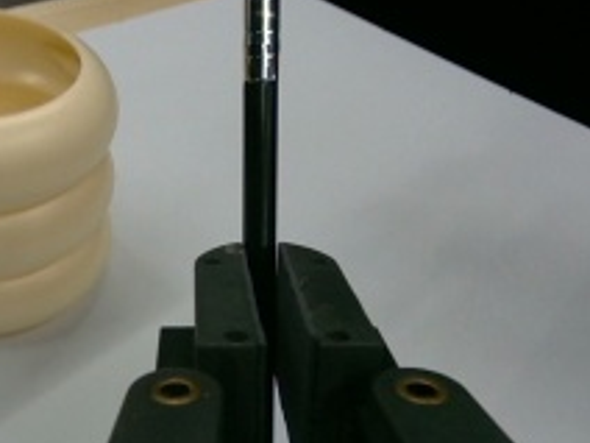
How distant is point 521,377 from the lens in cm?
29.0

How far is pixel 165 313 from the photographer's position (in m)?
0.264

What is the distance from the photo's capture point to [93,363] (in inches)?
9.21

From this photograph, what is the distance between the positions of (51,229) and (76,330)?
56 millimetres

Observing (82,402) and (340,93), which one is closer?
(82,402)

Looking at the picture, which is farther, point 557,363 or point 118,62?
point 118,62

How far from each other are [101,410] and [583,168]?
37.6 cm

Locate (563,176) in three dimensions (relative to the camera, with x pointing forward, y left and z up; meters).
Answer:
(0.440, -0.180, 0.029)

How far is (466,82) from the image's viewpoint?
52.4 centimetres

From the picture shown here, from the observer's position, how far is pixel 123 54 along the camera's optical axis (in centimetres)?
43.3

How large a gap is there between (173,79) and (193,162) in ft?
0.323

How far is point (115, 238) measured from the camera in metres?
0.290

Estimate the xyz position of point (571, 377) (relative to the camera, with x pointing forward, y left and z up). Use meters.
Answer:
(0.299, -0.128, -0.074)

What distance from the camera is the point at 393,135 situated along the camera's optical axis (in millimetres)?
432

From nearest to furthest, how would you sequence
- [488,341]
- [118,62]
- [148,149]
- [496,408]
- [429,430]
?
[429,430], [496,408], [488,341], [148,149], [118,62]

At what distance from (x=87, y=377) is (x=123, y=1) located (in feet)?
1.377

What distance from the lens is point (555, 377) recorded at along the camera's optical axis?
0.296m

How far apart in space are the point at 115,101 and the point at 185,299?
9.7 centimetres

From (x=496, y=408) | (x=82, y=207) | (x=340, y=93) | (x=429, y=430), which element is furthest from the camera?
(x=340, y=93)

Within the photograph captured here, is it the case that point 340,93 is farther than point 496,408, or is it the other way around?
point 340,93

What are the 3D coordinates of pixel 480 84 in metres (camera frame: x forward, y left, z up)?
(0.527, -0.149, 0.111)

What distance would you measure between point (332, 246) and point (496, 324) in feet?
0.293

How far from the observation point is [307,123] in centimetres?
41.7
